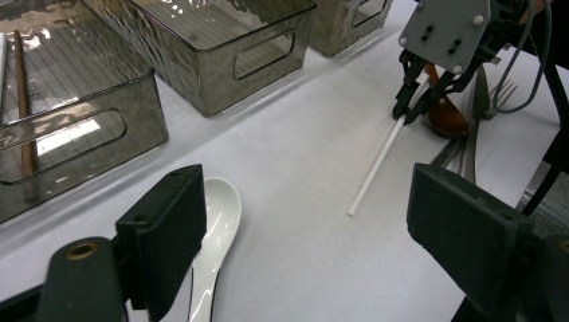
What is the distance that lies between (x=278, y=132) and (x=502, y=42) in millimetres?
199

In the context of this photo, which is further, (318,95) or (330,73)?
(330,73)

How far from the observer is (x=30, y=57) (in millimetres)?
313

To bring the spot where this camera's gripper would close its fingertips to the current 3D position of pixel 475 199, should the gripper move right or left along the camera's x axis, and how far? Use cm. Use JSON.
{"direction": "right", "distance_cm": 3.8}

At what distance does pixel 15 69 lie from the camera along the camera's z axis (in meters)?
0.299

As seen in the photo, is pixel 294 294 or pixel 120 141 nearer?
pixel 294 294

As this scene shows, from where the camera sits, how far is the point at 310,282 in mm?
209

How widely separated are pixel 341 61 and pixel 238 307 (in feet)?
1.037

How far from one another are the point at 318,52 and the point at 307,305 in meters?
0.308

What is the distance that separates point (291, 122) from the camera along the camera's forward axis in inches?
11.92

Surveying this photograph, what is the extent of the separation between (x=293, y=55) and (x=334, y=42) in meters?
0.073

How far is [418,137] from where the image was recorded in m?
0.313

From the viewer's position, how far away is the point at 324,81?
35.2 centimetres

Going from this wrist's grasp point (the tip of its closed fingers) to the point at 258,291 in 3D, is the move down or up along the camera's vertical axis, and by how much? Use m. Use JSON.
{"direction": "down", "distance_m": 0.085}

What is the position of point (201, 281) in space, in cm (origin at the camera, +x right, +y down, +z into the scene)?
(-5.6, 8.4, 20.1)

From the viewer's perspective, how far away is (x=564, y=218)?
3.376 ft

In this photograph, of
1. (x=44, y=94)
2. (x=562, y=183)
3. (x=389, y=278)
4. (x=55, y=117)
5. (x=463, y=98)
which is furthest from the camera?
(x=562, y=183)

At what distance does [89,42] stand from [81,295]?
38.6 cm

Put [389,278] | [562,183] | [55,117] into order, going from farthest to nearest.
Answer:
[562,183] > [389,278] > [55,117]

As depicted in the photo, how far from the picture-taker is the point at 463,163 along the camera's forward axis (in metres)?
0.291

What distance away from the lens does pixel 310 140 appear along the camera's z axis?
0.956 ft

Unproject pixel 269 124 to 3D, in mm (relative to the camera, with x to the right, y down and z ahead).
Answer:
(-14, -37, 298)

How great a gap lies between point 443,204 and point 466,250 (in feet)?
0.043

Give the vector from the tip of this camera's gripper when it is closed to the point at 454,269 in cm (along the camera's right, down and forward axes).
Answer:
(3.6, 2.3, -3.4)

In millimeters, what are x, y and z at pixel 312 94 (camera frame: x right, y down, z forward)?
(33, -76, 334)

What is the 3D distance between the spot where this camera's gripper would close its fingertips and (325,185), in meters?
0.152

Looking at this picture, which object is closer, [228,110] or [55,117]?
[55,117]
